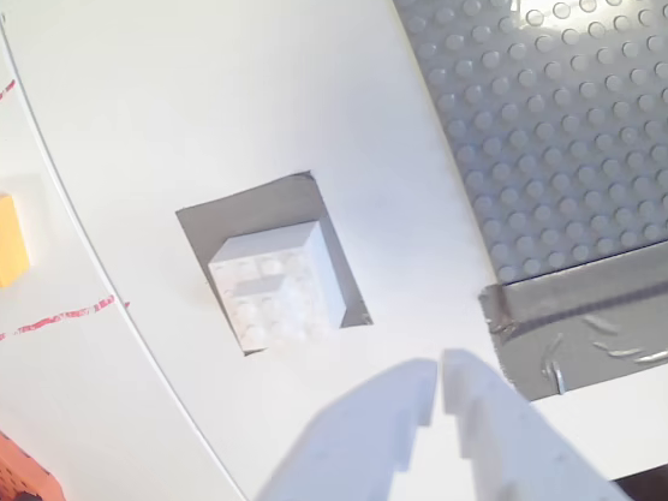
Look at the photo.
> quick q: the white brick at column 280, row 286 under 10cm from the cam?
nope
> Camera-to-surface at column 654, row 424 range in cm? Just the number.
21.3
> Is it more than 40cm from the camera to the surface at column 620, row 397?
nope
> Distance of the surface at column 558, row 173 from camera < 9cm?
nope
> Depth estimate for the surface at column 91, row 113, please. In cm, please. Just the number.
20.3
